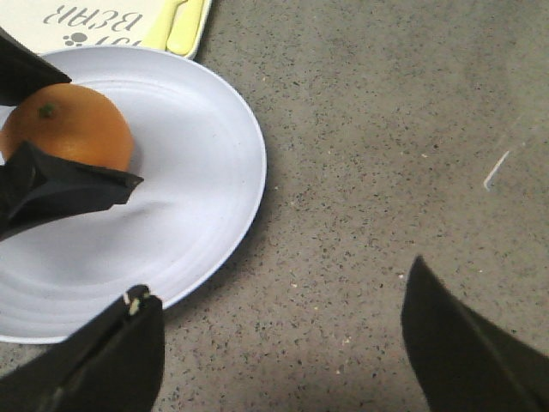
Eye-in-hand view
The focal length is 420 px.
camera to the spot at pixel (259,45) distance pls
390 millimetres
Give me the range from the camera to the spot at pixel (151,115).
325 millimetres
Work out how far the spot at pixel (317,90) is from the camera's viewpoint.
362 millimetres
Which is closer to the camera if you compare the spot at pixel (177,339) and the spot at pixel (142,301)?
the spot at pixel (142,301)
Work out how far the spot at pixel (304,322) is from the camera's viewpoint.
249 millimetres
